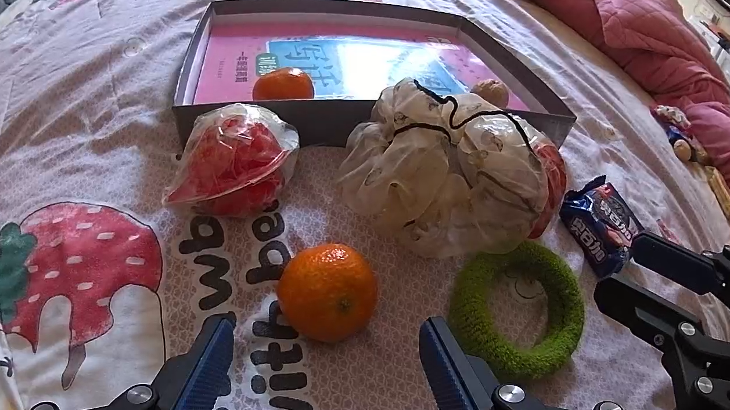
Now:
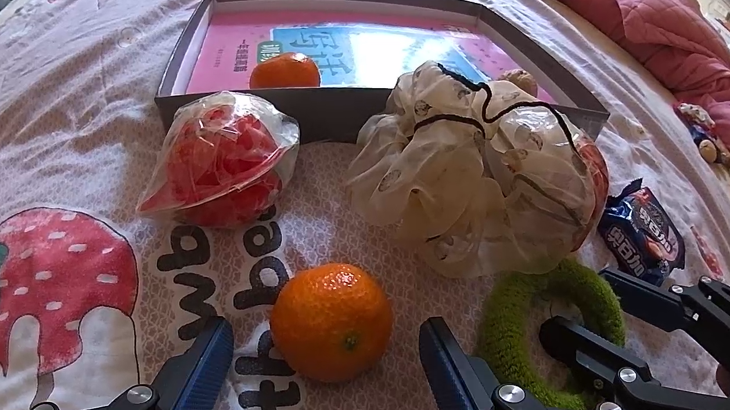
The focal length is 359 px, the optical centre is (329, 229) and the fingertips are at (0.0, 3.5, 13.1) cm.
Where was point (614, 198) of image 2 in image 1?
[576, 192]
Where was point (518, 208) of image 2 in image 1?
[482, 199]
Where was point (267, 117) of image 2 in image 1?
[273, 125]
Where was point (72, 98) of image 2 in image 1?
[84, 104]
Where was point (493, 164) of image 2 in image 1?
[463, 163]
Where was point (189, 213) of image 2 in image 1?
[211, 203]
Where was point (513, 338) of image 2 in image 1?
[476, 303]
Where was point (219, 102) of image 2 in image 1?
[233, 113]
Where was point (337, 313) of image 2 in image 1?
[333, 280]
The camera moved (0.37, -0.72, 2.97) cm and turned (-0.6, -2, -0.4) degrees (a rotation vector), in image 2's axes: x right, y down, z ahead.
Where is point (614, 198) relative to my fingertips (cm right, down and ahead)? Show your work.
In image 1: (576, 192)
Lens distortion: too large to triangulate
Depth by eye: about 16.5 cm
Right of the camera: about 17.1 cm
Down from the camera: about -1.9 cm
Offset = (right, down, depth) - fingertips = (17.1, -1.9, 16.5) - (0.0, 3.5, 13.1) = (17.1, -5.4, 3.4) cm
Would the fingertips close on that exact spot? no
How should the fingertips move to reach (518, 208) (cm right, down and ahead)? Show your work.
In image 1: (482, 199)
Lens distortion: too large to triangulate
Depth by eye: about 12.0 cm
Right of the camera: about 7.0 cm
Down from the camera: about -0.8 cm
Offset = (right, down, depth) - fingertips = (7.0, -0.8, 12.0) - (0.0, 3.5, 13.1) = (7.0, -4.3, -1.1) cm
Would the fingertips close on that exact spot? no
